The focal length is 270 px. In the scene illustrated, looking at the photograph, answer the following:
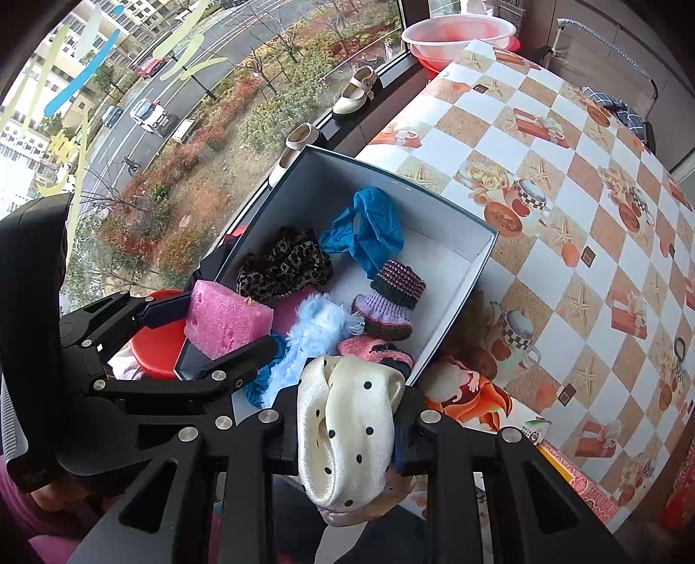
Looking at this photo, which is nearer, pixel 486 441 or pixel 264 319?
pixel 486 441

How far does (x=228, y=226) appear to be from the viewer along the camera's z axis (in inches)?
32.68

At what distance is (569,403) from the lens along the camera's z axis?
0.23m

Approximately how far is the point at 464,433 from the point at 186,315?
0.19m

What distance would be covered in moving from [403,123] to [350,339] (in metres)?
0.31

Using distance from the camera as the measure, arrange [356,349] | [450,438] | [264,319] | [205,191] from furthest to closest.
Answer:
[205,191], [356,349], [264,319], [450,438]

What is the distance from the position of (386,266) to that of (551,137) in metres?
0.34

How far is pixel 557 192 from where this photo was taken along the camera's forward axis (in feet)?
0.85

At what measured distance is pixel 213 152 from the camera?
134.3 cm

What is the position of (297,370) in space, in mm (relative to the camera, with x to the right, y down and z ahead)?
(-51, 71, 248)

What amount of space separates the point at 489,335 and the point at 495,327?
0.037 ft

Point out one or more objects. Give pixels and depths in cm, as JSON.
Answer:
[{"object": "cream polka-dot cloth", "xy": [348, 430], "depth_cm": 7.4}]

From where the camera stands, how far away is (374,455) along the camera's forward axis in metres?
0.07

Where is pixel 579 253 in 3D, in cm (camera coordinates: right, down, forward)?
(29.3, -5.6, 24.5)

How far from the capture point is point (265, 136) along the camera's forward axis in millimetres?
1352

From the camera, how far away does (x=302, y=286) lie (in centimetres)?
28.6

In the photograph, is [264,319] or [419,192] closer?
[264,319]

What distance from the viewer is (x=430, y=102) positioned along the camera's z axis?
12.55 inches
